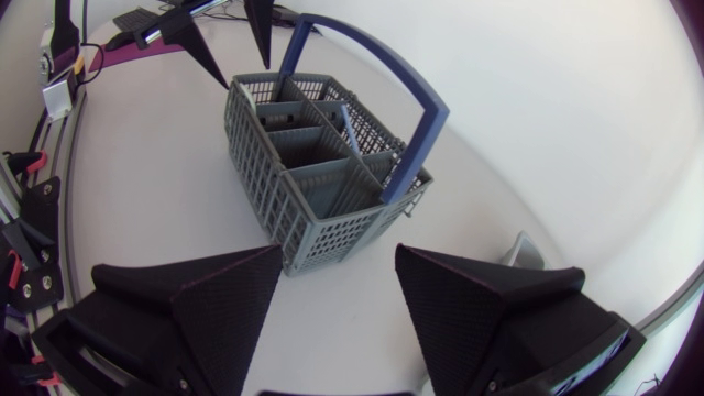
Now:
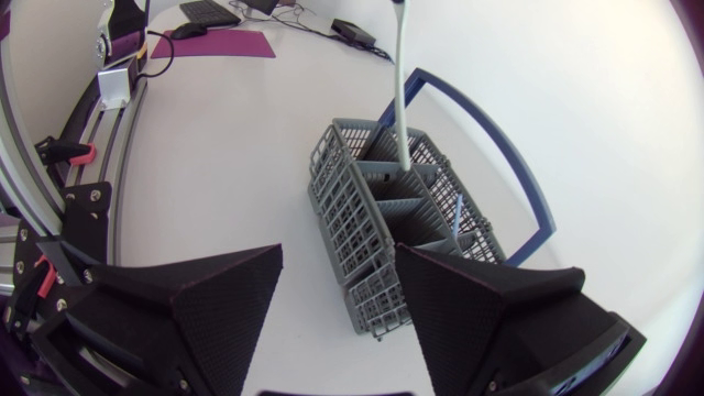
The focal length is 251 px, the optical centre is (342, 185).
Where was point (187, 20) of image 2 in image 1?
[119, 31]
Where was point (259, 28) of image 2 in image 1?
hidden
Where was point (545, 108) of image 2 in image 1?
[473, 47]
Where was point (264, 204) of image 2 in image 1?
[190, 169]
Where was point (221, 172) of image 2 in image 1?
[152, 150]
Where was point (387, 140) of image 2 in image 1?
[289, 86]
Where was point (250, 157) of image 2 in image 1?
[177, 133]
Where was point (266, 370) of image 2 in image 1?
hidden
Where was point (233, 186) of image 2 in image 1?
[163, 159]
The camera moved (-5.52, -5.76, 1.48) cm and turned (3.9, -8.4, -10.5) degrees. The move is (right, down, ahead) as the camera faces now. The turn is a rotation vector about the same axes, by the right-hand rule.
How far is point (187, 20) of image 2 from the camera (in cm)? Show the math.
Same point in image 1: (119, 31)
Lens distortion: too large to triangulate
Depth by eye ≈ 64.7 cm
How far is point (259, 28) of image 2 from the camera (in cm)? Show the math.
Same point in image 1: hidden, so can't triangulate
Depth by eye ≈ 76.2 cm
